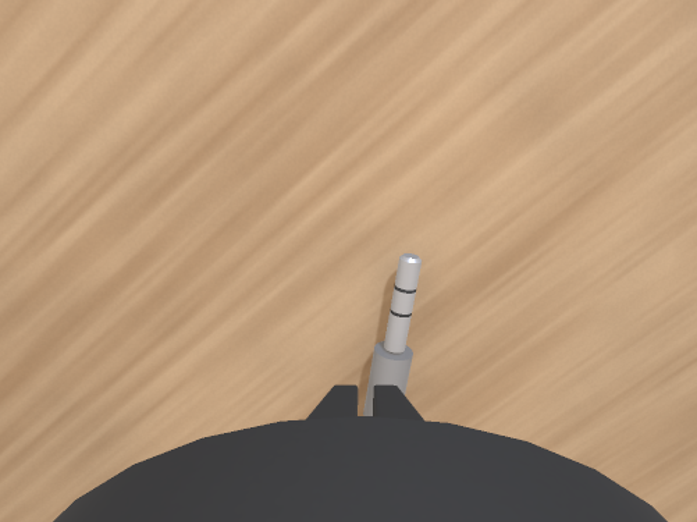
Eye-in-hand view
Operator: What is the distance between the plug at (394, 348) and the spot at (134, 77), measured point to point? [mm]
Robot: Approximately 99 millimeters
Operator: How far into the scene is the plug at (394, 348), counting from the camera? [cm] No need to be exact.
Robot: Approximately 15 centimeters
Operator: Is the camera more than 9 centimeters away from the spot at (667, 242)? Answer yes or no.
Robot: Yes
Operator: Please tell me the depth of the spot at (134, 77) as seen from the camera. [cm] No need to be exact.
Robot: Approximately 13 centimeters
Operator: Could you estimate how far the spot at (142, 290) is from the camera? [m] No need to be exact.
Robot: Approximately 0.15 meters
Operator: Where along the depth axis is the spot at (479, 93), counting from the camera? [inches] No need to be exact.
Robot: Approximately 5 inches
